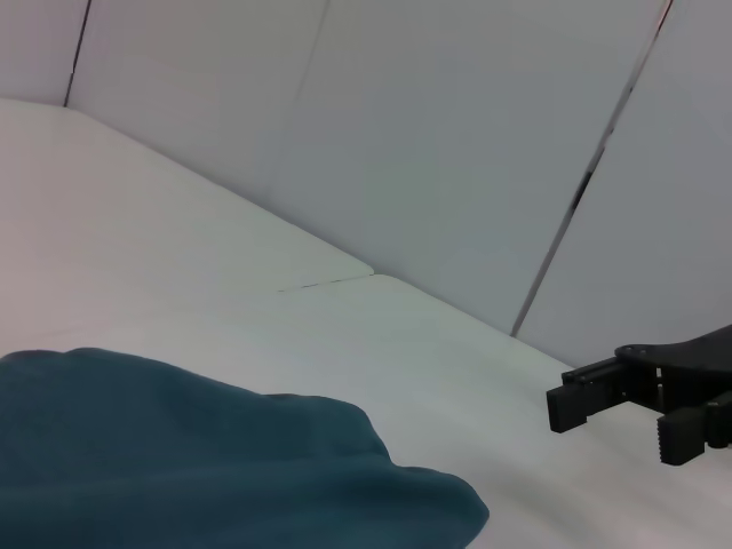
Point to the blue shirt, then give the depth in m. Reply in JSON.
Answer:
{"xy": [173, 459], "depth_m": 0.369}

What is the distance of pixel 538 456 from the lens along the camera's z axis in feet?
1.766

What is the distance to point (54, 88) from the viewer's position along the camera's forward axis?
106.4cm

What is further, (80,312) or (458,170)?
(458,170)

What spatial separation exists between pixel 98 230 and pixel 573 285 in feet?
1.632

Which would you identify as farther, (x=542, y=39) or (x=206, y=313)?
(x=542, y=39)

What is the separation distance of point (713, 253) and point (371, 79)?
17.11 inches

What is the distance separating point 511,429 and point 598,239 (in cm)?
28.1

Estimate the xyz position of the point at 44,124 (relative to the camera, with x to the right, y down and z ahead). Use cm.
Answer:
(-42.1, -20.8, 94.2)

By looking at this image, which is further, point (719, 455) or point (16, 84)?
point (16, 84)

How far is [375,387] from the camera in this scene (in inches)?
21.78

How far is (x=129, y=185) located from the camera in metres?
0.825

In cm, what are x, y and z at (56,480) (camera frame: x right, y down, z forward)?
(-13.9, 9.3, 32.5)

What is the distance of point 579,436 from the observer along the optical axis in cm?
60.5

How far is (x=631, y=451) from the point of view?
0.614 metres

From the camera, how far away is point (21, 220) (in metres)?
0.610

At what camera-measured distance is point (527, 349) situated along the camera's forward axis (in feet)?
2.588

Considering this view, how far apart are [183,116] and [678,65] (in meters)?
0.651
